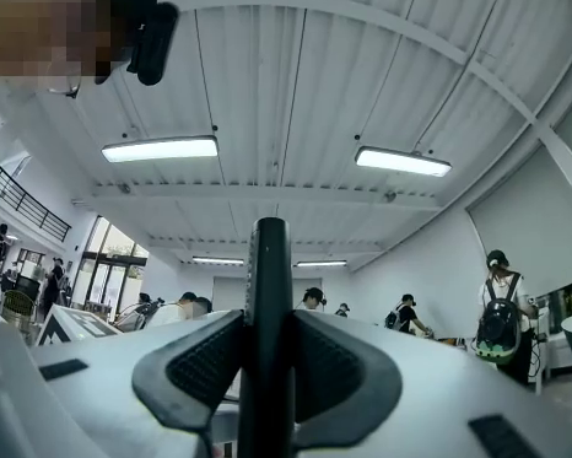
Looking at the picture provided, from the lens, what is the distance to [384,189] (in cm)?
251.0

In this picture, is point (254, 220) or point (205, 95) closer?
point (205, 95)

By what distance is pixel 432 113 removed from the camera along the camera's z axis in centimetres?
142.4

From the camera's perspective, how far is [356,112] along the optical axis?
1480 millimetres

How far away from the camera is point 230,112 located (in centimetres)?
142.4

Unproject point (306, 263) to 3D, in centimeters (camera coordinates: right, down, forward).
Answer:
(47.6, 80.4, 430.9)

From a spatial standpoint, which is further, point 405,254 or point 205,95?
point 405,254

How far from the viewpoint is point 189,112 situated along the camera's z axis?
1.36m

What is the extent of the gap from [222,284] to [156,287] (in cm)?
225.8

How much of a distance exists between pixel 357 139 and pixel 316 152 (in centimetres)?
46.1

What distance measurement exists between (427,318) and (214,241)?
4.67m

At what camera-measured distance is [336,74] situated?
117.3 centimetres

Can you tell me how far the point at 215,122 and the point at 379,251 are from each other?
4.39 meters

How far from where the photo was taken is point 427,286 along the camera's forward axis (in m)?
3.09

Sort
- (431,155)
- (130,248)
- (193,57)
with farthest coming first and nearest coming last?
1. (130,248)
2. (431,155)
3. (193,57)

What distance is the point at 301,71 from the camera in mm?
1157

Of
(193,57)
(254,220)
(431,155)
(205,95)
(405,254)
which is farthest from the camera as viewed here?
(405,254)

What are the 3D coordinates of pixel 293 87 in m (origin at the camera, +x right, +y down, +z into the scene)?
(0.082, -1.133, 1.267)

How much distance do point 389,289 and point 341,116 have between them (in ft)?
13.63

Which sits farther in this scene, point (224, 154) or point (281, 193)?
point (281, 193)

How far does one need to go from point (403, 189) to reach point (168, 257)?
18.994 feet

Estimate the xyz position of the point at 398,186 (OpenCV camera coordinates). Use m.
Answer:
(1.632, -0.602, 2.449)

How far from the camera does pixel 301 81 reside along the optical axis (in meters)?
1.23
